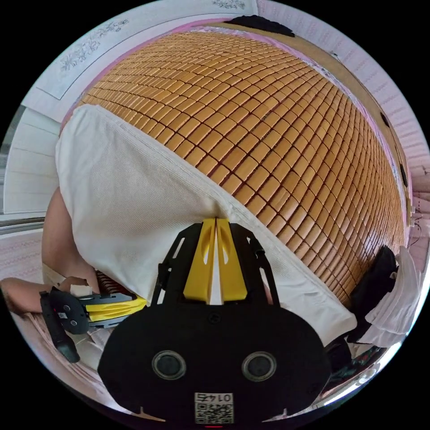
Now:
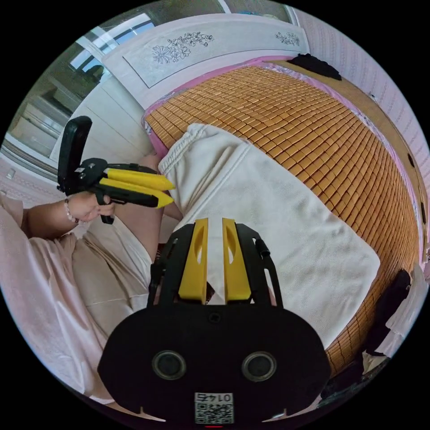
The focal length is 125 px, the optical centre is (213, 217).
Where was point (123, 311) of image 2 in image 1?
[87, 348]
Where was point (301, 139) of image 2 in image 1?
[209, 103]
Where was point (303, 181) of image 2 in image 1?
[208, 173]
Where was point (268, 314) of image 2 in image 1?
on the gripper
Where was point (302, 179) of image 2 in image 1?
[205, 170]
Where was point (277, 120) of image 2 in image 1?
[175, 88]
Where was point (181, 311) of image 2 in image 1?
on the gripper
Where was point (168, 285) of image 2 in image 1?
on the gripper
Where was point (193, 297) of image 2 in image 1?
on the gripper
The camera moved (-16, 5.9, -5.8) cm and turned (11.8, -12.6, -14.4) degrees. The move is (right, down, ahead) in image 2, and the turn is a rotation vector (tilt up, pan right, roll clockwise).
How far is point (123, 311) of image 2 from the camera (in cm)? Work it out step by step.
In image 1: (87, 348)
Lens distortion: too large to triangulate
Depth by eye: about 14.3 cm
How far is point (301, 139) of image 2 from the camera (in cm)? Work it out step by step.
In image 1: (209, 103)
Lens distortion: too large to triangulate
Depth by eye: about 25.1 cm
